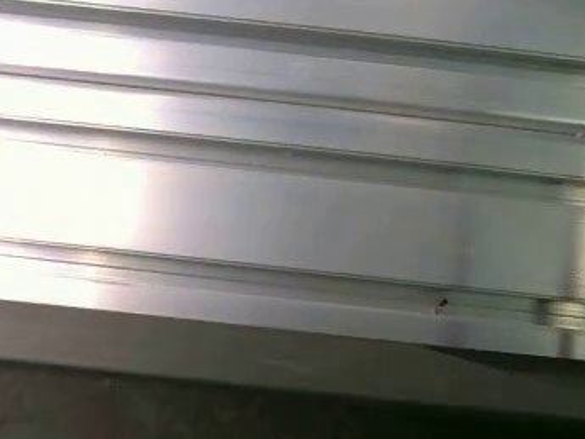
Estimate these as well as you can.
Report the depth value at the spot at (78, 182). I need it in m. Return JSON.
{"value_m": 0.240}

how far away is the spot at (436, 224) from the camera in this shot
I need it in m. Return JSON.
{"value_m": 0.233}

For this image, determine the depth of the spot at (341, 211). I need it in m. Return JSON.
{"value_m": 0.235}

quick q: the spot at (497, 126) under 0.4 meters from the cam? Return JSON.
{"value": true}

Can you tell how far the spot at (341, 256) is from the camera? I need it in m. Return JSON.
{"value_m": 0.233}

